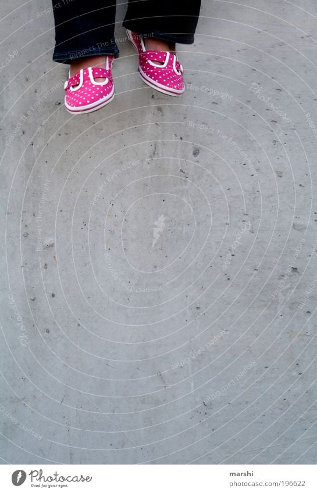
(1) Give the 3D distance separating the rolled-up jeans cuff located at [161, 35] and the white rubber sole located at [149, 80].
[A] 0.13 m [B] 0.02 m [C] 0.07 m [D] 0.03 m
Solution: A
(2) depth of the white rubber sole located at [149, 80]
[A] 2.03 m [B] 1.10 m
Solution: A
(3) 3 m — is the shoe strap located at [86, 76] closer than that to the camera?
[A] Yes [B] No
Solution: A
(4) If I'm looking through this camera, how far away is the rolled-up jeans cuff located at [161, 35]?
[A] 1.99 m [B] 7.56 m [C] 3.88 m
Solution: A
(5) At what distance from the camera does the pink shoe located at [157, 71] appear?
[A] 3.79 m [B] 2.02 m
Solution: B
